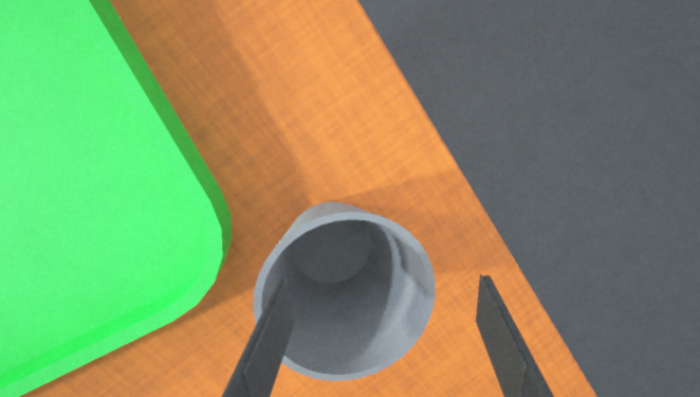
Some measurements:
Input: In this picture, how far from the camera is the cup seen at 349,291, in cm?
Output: 21.2
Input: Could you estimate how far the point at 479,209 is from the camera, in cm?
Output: 23.1
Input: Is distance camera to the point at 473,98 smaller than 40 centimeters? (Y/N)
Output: N
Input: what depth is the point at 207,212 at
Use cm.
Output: 18.2
